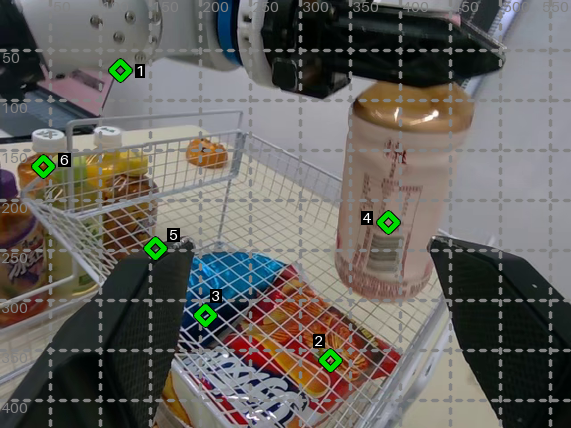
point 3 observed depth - 30 centimetres
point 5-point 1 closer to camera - point 5
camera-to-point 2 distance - 29 centimetres
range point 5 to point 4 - 12 centimetres
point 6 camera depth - 37 centimetres
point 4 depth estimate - 17 centimetres
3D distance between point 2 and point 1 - 26 centimetres
